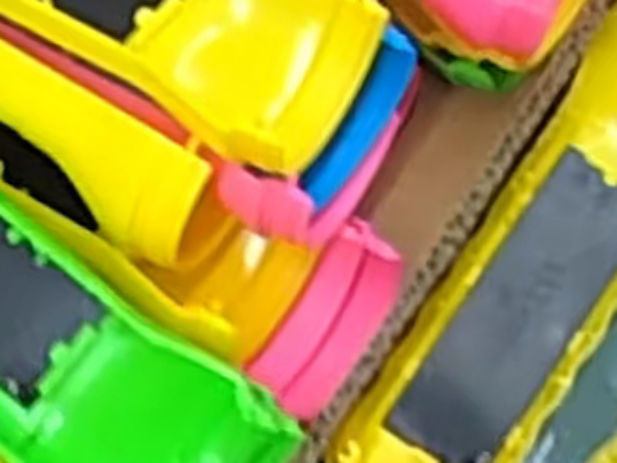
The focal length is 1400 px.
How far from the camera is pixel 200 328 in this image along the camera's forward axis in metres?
0.31

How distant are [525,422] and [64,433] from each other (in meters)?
0.12

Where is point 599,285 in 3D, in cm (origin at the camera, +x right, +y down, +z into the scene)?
(7.8, 1.4, 37.2)

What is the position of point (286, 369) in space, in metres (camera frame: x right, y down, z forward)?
(-0.005, 0.035, 0.356)

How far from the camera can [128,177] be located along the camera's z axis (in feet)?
1.01

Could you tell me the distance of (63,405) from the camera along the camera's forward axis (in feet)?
1.04

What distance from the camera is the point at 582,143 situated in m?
0.38

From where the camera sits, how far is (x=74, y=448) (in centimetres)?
31.8

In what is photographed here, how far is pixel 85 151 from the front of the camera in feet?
1.01

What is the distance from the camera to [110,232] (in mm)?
318

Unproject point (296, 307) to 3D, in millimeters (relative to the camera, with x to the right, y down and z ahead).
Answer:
(-3, 19, 354)

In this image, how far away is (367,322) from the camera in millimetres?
357

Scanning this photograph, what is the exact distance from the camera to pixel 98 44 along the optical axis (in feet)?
0.97

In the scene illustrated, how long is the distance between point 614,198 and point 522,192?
0.083ft
